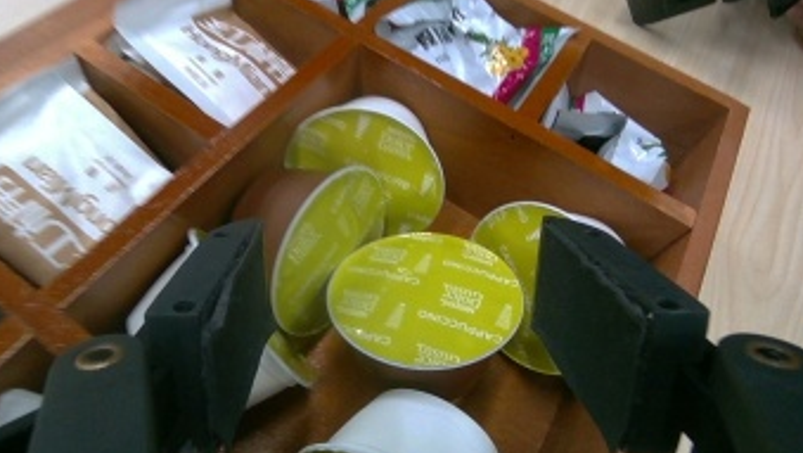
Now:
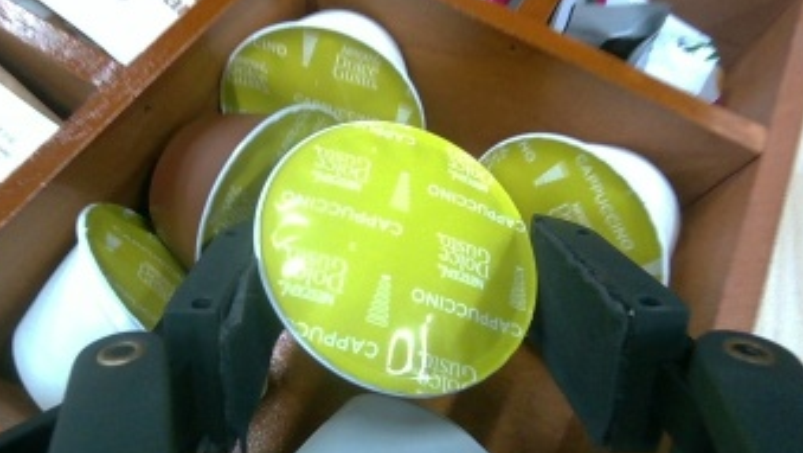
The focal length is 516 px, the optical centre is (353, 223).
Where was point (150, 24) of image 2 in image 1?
[239, 96]
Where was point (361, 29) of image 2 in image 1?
[401, 114]
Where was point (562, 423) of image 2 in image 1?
[541, 434]
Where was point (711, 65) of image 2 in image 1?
[661, 160]
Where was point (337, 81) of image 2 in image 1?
[381, 152]
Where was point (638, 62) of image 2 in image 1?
[606, 155]
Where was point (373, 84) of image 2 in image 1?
[408, 156]
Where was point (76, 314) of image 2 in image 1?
hidden
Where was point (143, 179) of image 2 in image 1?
[226, 213]
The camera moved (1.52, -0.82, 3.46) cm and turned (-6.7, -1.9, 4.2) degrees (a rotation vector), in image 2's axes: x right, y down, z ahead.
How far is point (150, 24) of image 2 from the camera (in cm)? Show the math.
In image 1: (239, 96)
Lens distortion: small
Corrected for the turn = (239, 96) rotated by (6.7, 1.9, -4.2) degrees = (242, 40)
Disparity in x = 242 - 150 = 92 px
Pixels from centre = 242 - 353 = -111 px
Depth = (focal length × move right - pixels from centre × move ahead) / disparity = (516 × 1.52 - (-111) × 3.46) / 92 = (784.32 - (-384.06)) / 92 = 1168.38 / 92 = 12.7 cm
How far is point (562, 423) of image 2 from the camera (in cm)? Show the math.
In image 1: (541, 434)
Lens distortion: small
Corrected for the turn = (541, 434) rotated by (6.7, 1.9, -4.2) degrees = (565, 354)
Disparity in y = 354 - 423 = -69 px
Pixels from centre = 354 - 223 = 131 px
Depth = (focal length × move down - pixels from centre × move ahead) / disparity = (516 × (-0.82) - 131 × 3.46) / (-69) = (-423.12 - 453.26) / (-69) = -876.38 / (-69) = 12.7 cm
